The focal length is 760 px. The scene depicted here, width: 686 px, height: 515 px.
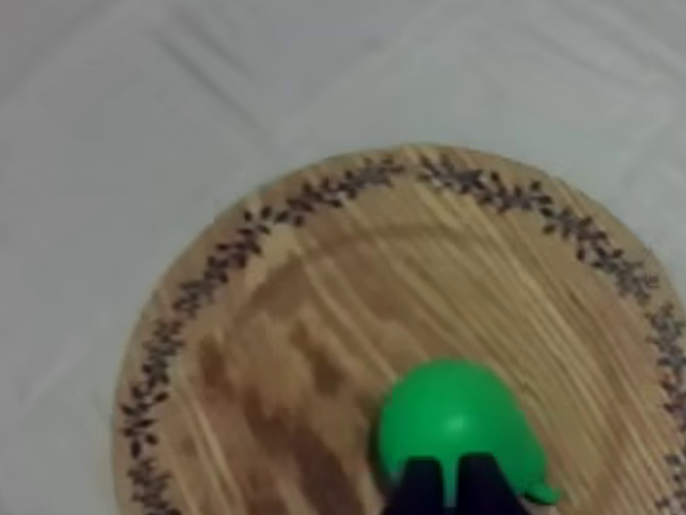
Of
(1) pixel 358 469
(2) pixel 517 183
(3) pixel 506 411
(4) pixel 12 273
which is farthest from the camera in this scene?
(4) pixel 12 273

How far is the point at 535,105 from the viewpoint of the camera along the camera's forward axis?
477 millimetres

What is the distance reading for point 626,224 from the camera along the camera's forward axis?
430mm

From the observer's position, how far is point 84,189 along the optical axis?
52.4 cm

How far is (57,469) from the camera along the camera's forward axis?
0.435 meters

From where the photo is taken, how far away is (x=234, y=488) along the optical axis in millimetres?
406

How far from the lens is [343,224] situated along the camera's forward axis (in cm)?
45.9

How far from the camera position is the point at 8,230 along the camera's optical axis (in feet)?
1.711

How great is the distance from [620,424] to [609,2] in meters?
0.306

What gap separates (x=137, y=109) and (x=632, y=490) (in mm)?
428

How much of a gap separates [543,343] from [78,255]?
1.026 feet

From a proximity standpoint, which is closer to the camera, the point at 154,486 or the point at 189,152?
the point at 154,486

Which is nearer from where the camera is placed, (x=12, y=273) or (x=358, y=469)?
(x=358, y=469)

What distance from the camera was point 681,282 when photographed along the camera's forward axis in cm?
40.8

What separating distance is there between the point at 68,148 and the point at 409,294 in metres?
0.289

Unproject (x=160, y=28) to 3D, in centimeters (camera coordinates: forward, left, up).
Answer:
(56.7, 14.8, 18.1)

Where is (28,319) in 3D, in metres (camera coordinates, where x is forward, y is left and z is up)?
(0.485, 0.218, -0.041)

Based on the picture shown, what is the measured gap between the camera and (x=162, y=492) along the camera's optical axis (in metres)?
0.407

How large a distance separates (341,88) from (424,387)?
0.247m

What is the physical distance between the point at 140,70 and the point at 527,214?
317mm

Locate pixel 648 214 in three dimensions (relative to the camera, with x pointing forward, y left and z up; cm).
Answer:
(43.0, -18.4, 2.7)

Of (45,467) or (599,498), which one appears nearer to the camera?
(599,498)

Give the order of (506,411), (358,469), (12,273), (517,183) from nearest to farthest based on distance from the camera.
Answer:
(506,411), (358,469), (517,183), (12,273)
